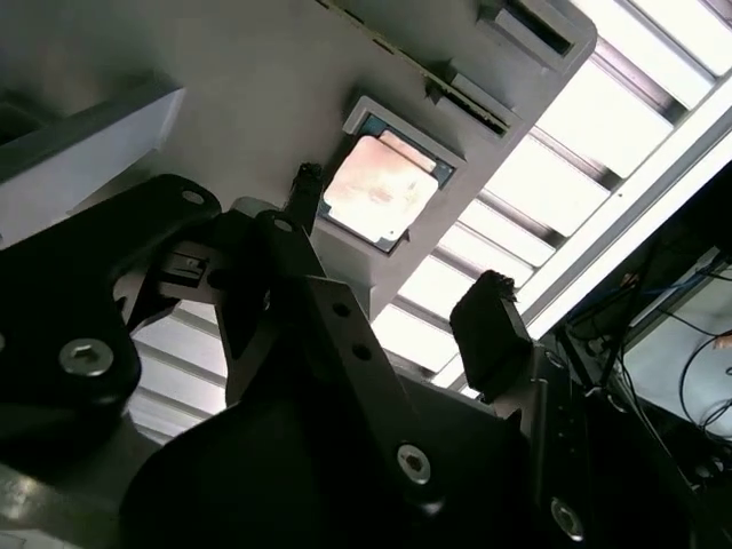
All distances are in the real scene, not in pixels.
the spot at pixel [442, 254] distance from the spot at pixel [559, 235]	6.5 centimetres
the spot at pixel [661, 97] vs the spot at pixel [31, 205] closest	the spot at pixel [31, 205]
depth reading for the spot at pixel [414, 92]	20.0 centimetres
